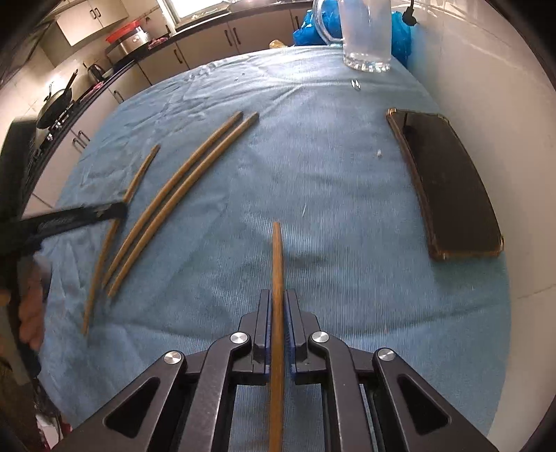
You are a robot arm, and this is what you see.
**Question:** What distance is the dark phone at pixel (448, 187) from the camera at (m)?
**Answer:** 0.124

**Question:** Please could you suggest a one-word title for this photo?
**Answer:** Kitchen

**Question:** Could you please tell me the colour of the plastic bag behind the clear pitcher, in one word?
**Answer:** Blue

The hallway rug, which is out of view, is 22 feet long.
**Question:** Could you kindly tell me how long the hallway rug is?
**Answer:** 22 feet

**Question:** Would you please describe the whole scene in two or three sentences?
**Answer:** Several thin wooden sticks lie on a bluish-grey tabletop, with a dark rectangular object on the right and a clear pitcher at the far end. Black gripper parts are visible at the bottom, and another black device with a hand beside it is at the left. Kitchen cabinets and a counter are in the background.

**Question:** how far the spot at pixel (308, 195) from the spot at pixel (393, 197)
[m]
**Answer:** 0.066

